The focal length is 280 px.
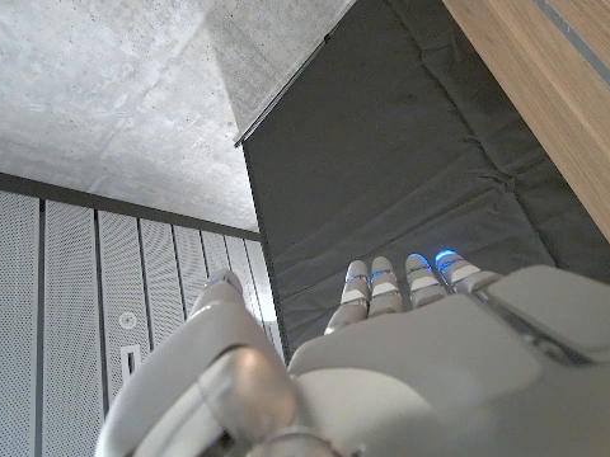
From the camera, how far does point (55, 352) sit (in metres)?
1.006

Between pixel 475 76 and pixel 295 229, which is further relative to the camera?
pixel 295 229

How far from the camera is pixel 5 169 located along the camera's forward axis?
110.1 cm

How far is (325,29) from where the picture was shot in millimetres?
1033

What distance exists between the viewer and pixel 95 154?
1182mm

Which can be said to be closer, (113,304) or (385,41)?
(385,41)

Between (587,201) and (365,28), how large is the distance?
76.6 centimetres

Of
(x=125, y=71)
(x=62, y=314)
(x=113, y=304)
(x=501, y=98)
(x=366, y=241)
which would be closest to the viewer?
(x=501, y=98)

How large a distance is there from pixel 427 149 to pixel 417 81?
0.185 metres

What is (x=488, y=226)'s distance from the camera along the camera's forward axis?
647mm

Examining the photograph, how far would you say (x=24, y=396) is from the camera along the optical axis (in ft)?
2.946

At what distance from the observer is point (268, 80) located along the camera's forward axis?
3.752 ft

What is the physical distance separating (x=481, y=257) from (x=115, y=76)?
1.197 meters

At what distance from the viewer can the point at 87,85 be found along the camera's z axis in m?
0.947

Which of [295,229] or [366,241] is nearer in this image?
[366,241]

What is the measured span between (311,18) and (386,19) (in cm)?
26.0

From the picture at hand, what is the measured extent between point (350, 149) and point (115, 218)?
1197 millimetres

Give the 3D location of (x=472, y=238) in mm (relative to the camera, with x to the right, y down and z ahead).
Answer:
(397, 22, 666)

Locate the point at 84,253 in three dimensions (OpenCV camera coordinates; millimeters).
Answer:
(-958, 102, 1225)

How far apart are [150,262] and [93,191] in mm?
396

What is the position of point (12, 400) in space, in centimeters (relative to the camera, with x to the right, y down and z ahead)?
(-92.7, 50.2, 87.2)

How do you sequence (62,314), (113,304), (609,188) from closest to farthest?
(609,188) < (62,314) < (113,304)

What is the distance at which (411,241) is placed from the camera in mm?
755
